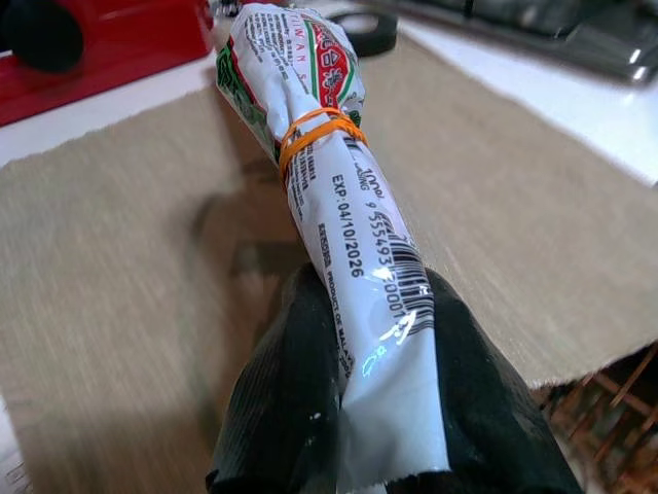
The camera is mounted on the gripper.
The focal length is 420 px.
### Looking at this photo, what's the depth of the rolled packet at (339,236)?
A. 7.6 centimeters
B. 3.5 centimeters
A

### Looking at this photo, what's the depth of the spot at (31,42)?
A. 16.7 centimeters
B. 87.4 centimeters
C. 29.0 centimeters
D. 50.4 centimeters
C

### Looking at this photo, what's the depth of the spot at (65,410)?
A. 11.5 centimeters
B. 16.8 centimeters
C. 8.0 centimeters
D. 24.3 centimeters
B

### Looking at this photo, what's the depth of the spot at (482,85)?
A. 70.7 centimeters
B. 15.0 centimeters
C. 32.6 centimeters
C

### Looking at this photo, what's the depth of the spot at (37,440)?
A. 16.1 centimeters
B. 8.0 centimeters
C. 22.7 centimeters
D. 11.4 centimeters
A

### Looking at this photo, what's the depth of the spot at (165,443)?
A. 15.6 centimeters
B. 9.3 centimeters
A

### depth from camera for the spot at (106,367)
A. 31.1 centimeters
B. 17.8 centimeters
B

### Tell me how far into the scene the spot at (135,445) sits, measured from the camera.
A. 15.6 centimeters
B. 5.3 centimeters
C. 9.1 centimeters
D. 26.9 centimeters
A

